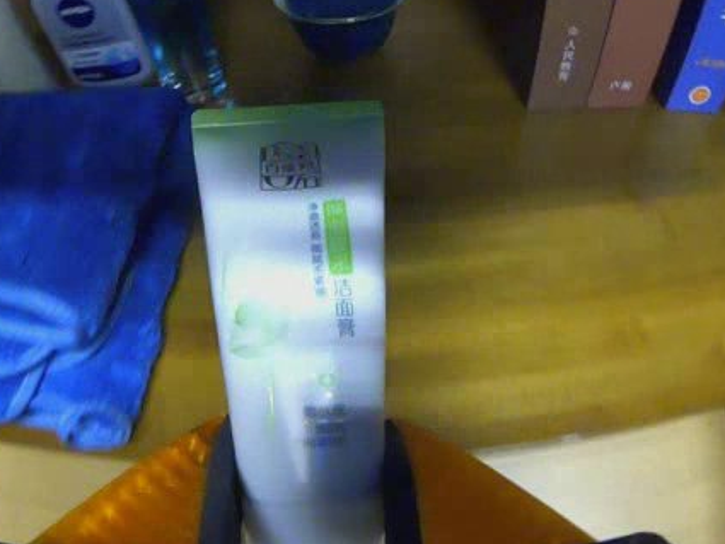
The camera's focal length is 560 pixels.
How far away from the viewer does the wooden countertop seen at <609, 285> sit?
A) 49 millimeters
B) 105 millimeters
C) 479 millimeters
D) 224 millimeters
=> D)
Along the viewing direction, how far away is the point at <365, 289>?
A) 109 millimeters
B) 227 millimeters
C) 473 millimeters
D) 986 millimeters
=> A)
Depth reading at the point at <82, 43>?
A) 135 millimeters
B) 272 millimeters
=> B)
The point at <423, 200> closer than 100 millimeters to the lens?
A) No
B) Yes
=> A)
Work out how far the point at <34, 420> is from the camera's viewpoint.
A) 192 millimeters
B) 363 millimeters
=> A)
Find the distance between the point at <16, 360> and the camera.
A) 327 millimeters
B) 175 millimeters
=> B)
